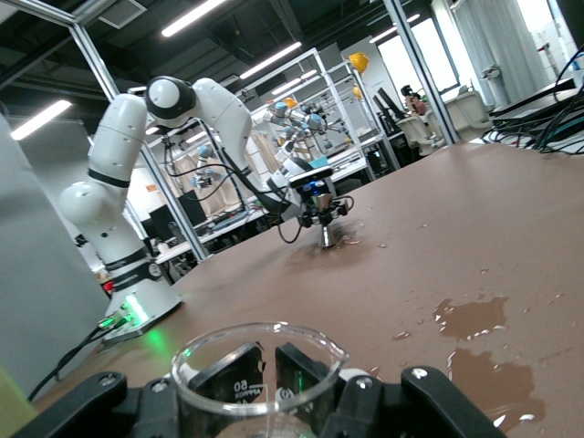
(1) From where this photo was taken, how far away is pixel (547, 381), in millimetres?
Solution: 243 millimetres or so.
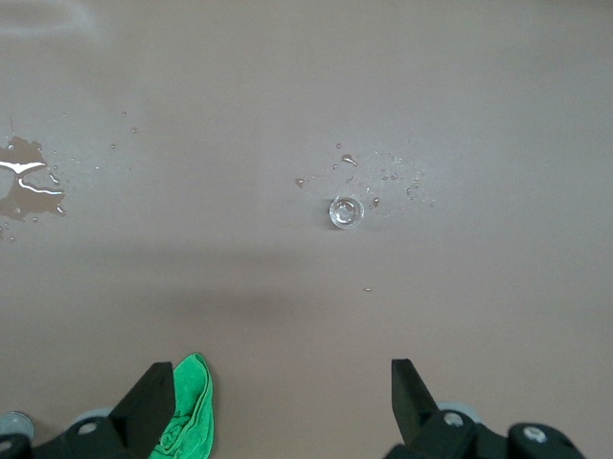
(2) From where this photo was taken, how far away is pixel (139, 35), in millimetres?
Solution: 604 millimetres or so.
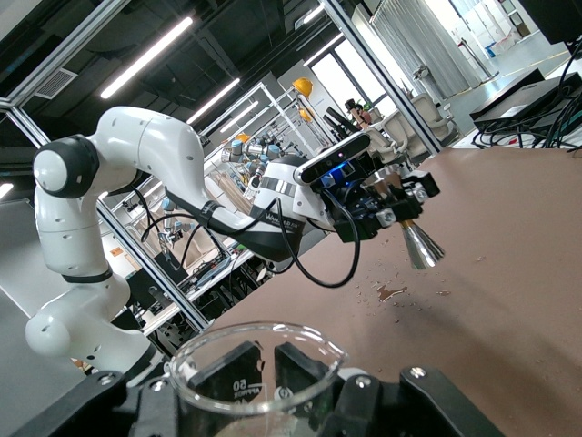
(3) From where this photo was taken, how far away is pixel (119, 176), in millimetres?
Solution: 602 millimetres or so.
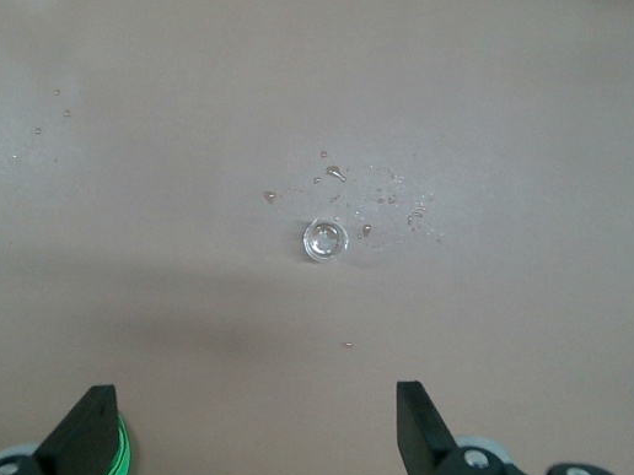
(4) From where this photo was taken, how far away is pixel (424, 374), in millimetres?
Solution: 611 millimetres or so.
